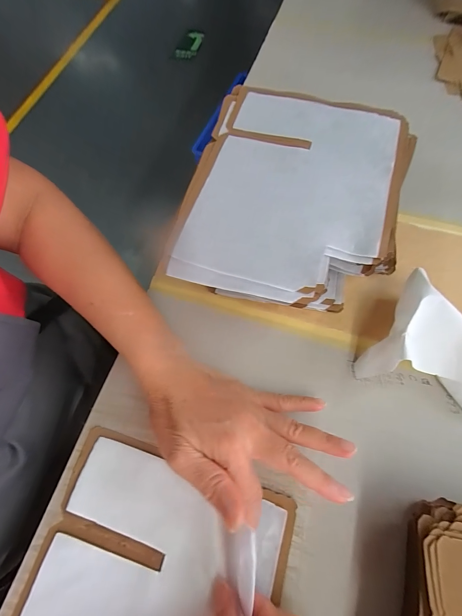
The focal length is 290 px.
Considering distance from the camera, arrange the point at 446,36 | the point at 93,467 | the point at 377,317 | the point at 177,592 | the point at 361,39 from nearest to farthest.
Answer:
the point at 177,592 → the point at 93,467 → the point at 377,317 → the point at 446,36 → the point at 361,39

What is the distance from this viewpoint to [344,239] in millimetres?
268

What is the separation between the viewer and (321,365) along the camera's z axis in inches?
11.08

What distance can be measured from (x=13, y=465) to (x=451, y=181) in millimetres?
564

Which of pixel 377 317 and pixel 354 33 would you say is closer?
pixel 377 317

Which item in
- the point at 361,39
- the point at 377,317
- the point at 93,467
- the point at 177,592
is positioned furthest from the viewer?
the point at 361,39

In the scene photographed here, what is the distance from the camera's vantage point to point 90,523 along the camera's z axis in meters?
0.242

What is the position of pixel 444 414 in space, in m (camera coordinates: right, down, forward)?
(0.195, 0.098, 0.263)

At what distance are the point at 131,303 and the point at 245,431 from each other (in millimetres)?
145

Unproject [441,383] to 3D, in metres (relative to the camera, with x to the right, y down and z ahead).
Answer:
(0.197, 0.071, 0.270)

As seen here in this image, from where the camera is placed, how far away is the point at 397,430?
0.856ft

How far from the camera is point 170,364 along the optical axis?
0.797ft

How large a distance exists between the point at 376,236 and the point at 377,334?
0.099 meters

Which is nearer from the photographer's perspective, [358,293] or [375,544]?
[375,544]

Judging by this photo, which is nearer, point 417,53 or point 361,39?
point 417,53

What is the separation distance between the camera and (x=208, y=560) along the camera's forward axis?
0.744 ft

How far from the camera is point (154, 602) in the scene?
0.222 metres

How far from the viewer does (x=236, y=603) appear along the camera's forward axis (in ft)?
0.688

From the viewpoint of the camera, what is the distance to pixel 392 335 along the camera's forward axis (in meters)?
0.258

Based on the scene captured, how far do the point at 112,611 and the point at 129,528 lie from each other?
54 millimetres

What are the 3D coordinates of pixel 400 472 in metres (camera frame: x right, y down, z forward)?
(0.146, 0.142, 0.247)

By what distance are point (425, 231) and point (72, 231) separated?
1.238 ft
